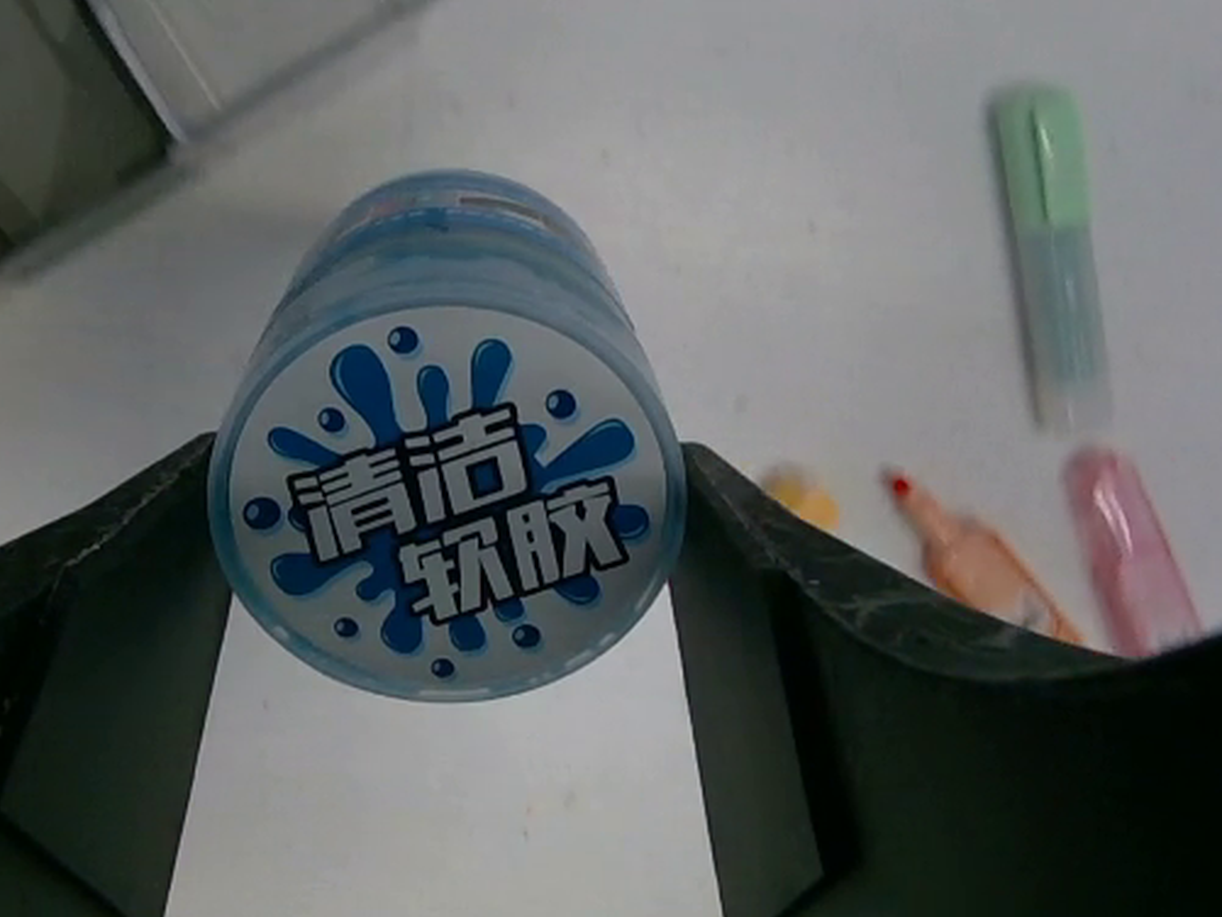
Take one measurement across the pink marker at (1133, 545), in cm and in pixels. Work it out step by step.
Actual size ≈ 2.6 cm
Opposite edges: (1091, 560), (1165, 535)
Apparent size = √((1165 − 1091)² + (560 − 535)²) = 78 px
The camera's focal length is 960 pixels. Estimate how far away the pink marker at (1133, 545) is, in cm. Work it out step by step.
Distance from the camera = focal length × actual size ÷ apparent size = 960 × 2.6 ÷ 78 = 32.0 cm
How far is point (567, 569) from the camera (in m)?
0.128
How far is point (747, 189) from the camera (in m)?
0.316
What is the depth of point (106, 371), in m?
0.304
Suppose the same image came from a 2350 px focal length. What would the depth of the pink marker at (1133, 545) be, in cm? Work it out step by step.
Distance from the camera = focal length × actual size ÷ apparent size = 2350 × 2.6 ÷ 78 = 78.3 cm
